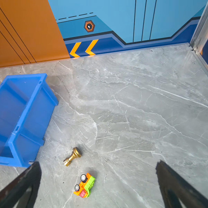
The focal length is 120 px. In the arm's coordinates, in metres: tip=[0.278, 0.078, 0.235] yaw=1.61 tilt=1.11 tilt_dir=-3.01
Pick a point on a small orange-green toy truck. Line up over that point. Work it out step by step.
Small orange-green toy truck: pixel (84, 185)
Going straight down, the gripper lands at: (115, 183)
Error right in the image ≈ -0.068 m
Error up in the image ≈ -0.003 m
Image right, in the arm's axes = (cos(yaw), sin(yaw)) = (cos(1.61), sin(1.61)) = (-0.039, 0.999)
Image up, in the arm's axes = (-sin(yaw), cos(yaw)) = (-0.999, -0.039)
Move = error right × image right + error up × image up = -0.068 × (-0.039, 0.999) + (-0.003) × (-0.999, -0.039) = (0.006, -0.068) m
New position = tip + move = (0.278, 0.078) + (0.006, -0.068) = (0.284, 0.010) m
Distance to move = √(0.006² + (-0.068)²) = 0.068 m
Lined up before moving (within 0.02 m)? 0.068 ≥ 0.02, so no
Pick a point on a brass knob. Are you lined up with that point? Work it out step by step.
Brass knob: pixel (72, 158)
Going straight down, the gripper lands at: (115, 183)
Error right in the image ≈ -0.110 m
Error up in the image ≈ 0.053 m
Image right, in the arm's axes = (cos(yaw), sin(yaw)) = (cos(1.61), sin(1.61)) = (-0.039, 0.999)
Image up, in the arm's axes = (-sin(yaw), cos(yaw)) = (-0.999, -0.039)
Move = error right × image right + error up × image up = -0.110 × (-0.039, 0.999) + 0.053 × (-0.999, -0.039) = (-0.049, -0.112) m
New position = tip + move = (0.278, 0.078) + (-0.049, -0.112) = (0.229, -0.034) m
Distance to move = √((-0.049)² + (-0.112)²) = 0.122 m
Lined up (within 0.02 m)? 0.122 ≥ 0.02, so no
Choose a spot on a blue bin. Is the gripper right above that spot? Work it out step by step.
Blue bin: pixel (13, 136)
Going straight down, the gripper lands at: (115, 183)
Error right in the image ≈ -0.212 m
Error up in the image ≈ 0.079 m
Image right, in the arm's axes = (cos(yaw), sin(yaw)) = (cos(1.61), sin(1.61)) = (-0.039, 0.999)
Image up, in the arm's axes = (-sin(yaw), cos(yaw)) = (-0.999, -0.039)
Move = error right × image right + error up × image up = -0.212 × (-0.039, 0.999) + 0.079 × (-0.999, -0.039) = (-0.071, -0.215) m
New position = tip + move = (0.278, 0.078) + (-0.071, -0.215) = (0.207, -0.137) m
Distance to move = √((-0.071)² + (-0.215)²) = 0.226 m
Lined up (within 0.02 m)? 0.226 ≥ 0.02, so no
